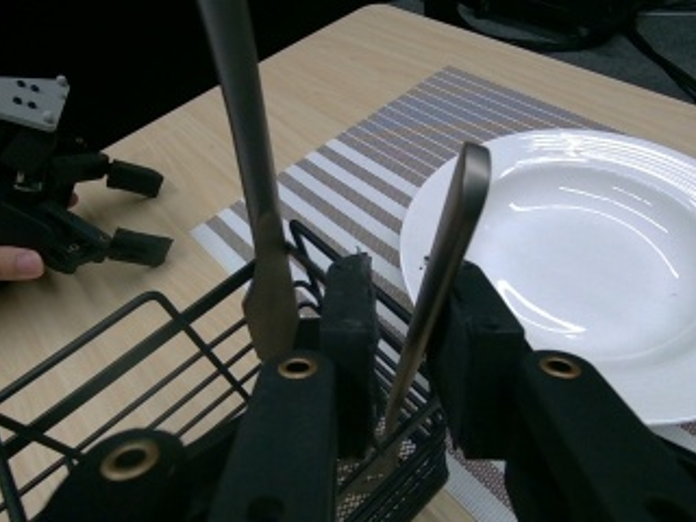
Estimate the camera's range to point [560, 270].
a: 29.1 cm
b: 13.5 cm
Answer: a
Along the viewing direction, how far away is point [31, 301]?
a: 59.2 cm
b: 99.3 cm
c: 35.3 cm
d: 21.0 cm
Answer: c
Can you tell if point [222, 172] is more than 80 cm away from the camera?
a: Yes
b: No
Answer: b
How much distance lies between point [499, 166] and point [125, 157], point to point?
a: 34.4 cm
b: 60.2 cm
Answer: a
